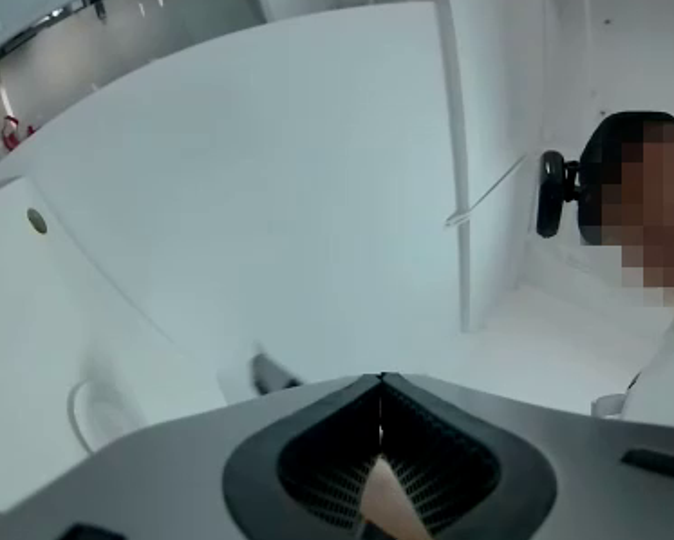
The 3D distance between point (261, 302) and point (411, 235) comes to 70.7 cm.
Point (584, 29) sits 91.0 cm from the camera.
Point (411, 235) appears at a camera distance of 121.2 cm.
